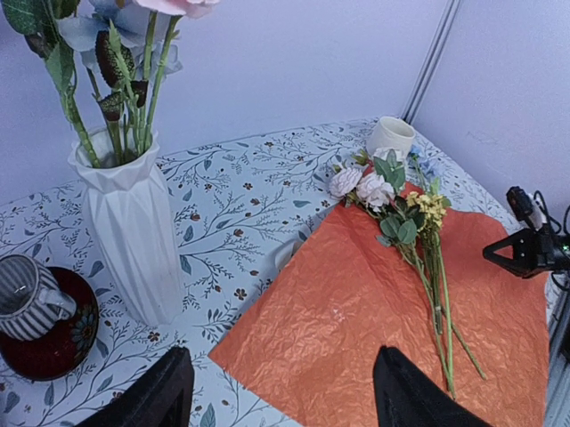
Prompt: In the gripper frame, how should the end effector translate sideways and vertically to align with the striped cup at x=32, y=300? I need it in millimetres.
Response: left 267 millimetres and down 102 millimetres

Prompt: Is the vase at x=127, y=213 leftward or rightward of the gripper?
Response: left

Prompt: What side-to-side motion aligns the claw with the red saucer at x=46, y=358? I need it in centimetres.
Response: left 28.1 centimetres

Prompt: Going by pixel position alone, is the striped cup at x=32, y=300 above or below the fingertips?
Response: above

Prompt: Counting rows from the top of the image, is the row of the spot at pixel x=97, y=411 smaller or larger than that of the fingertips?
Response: larger

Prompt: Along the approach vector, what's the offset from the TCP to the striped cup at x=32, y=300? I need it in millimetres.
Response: 110 millimetres

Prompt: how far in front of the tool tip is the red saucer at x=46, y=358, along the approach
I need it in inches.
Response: 3.6 inches

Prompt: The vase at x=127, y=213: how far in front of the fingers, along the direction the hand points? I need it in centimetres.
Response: 11.8 centimetres

